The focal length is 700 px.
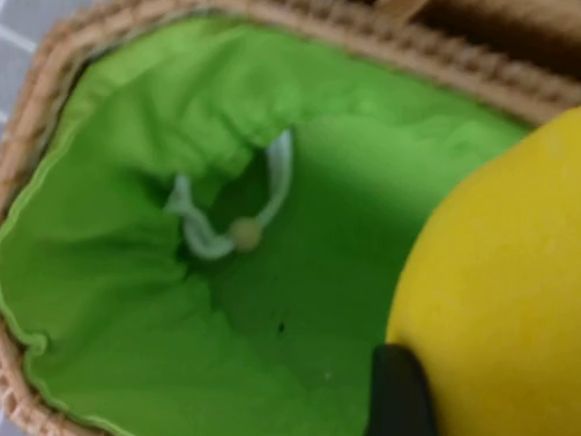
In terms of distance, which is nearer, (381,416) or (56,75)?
(381,416)

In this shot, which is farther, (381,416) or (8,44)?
(8,44)

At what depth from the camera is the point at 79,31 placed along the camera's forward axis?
219 mm

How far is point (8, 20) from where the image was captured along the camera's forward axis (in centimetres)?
34.3

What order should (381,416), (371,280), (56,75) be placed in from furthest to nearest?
(371,280)
(56,75)
(381,416)

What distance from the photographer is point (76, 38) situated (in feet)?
0.719

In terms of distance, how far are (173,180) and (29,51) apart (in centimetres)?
11.5

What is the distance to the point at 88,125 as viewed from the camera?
0.233 m

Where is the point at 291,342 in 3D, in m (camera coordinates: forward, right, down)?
(0.313, 0.001, 0.056)

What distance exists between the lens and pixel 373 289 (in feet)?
1.006

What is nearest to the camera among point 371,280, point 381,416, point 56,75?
point 381,416

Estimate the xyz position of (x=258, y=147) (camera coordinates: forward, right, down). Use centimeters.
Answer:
(30.2, -1.4, -3.0)

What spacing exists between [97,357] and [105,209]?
0.174 ft

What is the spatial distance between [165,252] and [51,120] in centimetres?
8.3

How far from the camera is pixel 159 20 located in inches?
8.58

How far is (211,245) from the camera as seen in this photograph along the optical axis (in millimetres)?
314

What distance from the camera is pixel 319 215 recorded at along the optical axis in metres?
0.310

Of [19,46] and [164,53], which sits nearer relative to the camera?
[164,53]

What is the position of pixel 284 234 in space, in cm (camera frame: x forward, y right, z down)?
(31.4, -0.3, 0.7)

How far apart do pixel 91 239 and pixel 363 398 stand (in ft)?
0.426

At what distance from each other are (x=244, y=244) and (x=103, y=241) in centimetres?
7.3

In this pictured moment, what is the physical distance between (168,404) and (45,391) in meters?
0.040

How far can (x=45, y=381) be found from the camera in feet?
0.773
